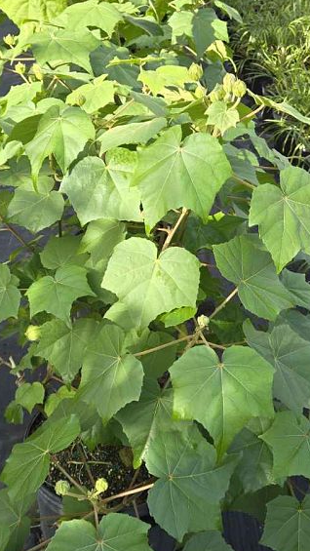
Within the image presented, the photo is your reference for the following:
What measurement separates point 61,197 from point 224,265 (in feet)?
1.26

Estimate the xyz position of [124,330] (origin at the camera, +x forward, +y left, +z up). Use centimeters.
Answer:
(106, 5, -9)

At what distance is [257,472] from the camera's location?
1083mm

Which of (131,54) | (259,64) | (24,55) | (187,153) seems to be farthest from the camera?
(259,64)

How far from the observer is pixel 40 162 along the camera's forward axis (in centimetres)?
105

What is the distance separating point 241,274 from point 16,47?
0.73 m

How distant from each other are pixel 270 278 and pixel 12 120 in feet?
1.83

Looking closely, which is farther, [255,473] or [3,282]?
[3,282]

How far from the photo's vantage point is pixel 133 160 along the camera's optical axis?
42.0 inches

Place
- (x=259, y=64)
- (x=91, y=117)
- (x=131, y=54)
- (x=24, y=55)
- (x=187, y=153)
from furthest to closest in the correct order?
(x=259, y=64) → (x=24, y=55) → (x=131, y=54) → (x=91, y=117) → (x=187, y=153)

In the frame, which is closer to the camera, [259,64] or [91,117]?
[91,117]

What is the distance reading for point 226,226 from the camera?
119 centimetres

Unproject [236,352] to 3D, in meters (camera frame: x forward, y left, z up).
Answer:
(0.95, -0.12, -0.11)

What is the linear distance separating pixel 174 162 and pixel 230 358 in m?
0.30

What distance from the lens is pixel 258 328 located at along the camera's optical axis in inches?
75.7

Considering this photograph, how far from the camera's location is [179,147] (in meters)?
0.95

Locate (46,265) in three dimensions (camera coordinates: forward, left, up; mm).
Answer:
(1214, 204, 18)

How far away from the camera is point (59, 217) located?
121 centimetres

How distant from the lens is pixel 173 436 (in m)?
1.05

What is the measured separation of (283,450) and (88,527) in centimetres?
33

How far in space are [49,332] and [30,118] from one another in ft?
1.28

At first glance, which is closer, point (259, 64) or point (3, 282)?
point (3, 282)

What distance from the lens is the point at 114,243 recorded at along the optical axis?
3.68 ft
